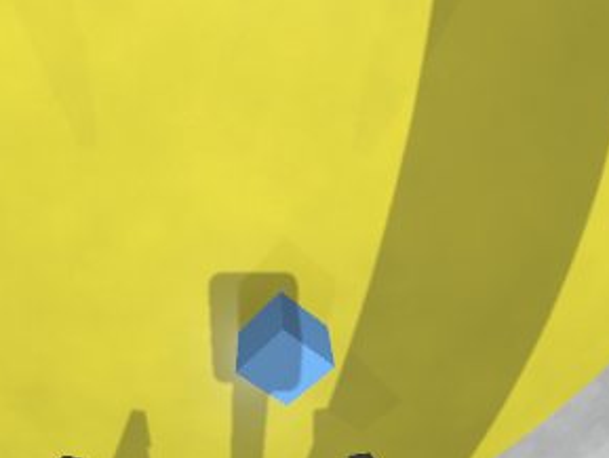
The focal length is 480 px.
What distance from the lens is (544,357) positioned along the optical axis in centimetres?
20.8

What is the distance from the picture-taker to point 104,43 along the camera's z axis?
0.140 metres

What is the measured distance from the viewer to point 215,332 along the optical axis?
0.187m

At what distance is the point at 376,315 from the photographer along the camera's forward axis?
0.189 meters

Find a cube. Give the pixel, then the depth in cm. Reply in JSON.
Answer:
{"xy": [283, 349], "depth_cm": 16.2}

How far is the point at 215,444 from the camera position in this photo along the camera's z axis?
0.214 m

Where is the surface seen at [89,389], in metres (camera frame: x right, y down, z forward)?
(-0.099, 0.074, 0.196)

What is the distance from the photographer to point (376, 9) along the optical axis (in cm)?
14.4

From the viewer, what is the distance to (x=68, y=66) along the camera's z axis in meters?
0.141

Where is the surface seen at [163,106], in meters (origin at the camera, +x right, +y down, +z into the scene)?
(-0.046, -0.041, 0.151)

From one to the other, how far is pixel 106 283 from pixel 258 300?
2.38 inches

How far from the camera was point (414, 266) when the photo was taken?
0.182m
